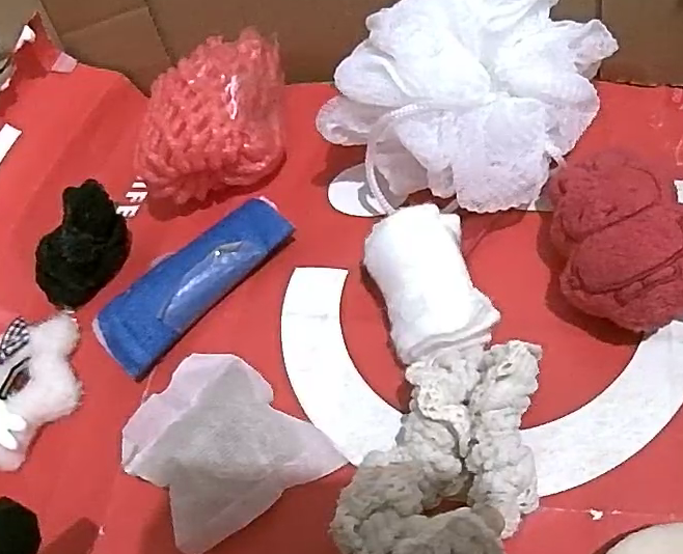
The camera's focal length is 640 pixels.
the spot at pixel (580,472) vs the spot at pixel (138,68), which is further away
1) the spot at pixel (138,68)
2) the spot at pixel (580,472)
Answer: 1
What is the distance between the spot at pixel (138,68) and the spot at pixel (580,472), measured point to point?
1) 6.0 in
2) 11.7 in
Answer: 2
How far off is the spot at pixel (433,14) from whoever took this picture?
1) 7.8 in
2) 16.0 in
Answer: 1
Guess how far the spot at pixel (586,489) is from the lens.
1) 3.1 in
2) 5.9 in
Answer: 2
